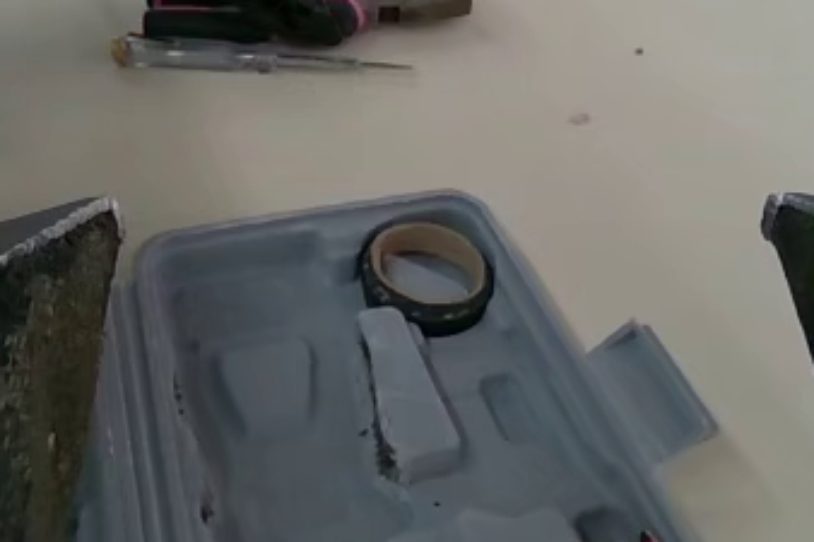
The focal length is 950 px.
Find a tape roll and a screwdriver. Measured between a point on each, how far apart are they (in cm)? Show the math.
Tape roll: at (446, 316), depth ≈ 28.9 cm
Screwdriver: at (138, 51), depth ≈ 41.3 cm
Difference in the image plane ≈ 15.7 cm
Depth difference = 41.3 - 28.9 = 12.4 cm
Straight-line distance = √(difference in the image plane² + depth difference²) = √(15.7² + 12.4²) = 20.0 cm
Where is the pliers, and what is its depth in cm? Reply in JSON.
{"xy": [186, 8], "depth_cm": 41.8}
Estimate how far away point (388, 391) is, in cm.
26.7
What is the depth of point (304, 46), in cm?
43.0
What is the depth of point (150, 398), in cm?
25.0
